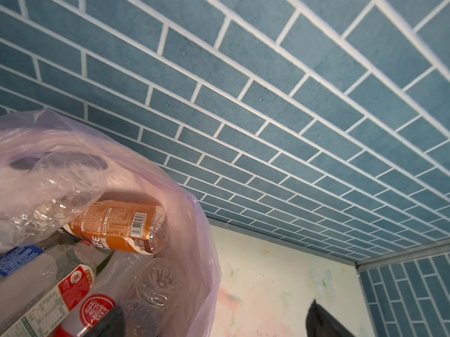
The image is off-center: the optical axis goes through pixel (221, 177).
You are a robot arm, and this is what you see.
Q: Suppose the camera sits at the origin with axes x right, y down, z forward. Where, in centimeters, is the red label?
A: (-16.3, 9.9, 23.0)
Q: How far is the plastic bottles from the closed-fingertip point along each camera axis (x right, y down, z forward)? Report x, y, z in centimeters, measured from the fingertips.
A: (-7.5, 5.2, 15.4)
